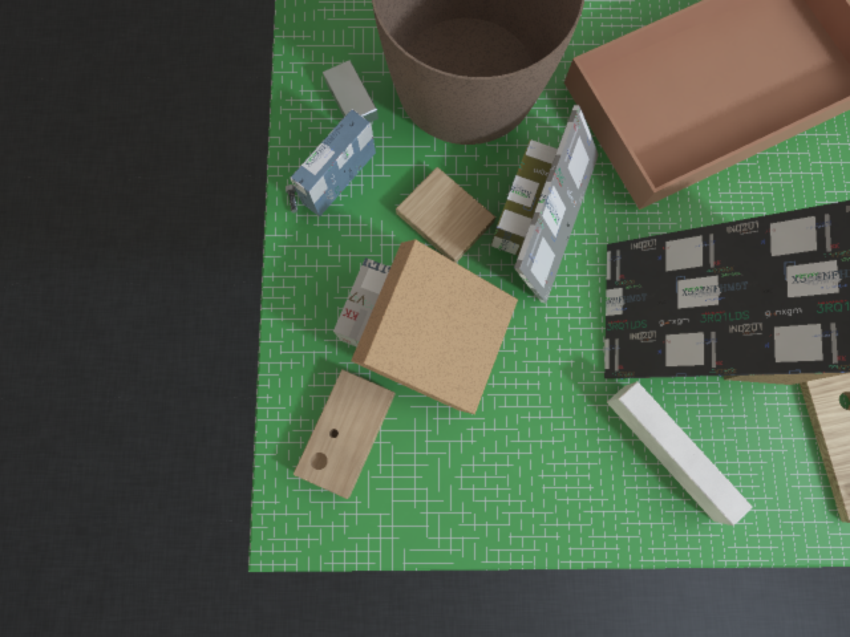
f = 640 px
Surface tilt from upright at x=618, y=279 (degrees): 47 degrees
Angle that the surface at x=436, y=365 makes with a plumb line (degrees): 59 degrees
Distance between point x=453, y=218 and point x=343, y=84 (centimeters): 16.6 cm
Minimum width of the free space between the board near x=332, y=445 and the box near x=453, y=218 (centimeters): 12.8 cm
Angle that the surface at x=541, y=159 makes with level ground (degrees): 0 degrees
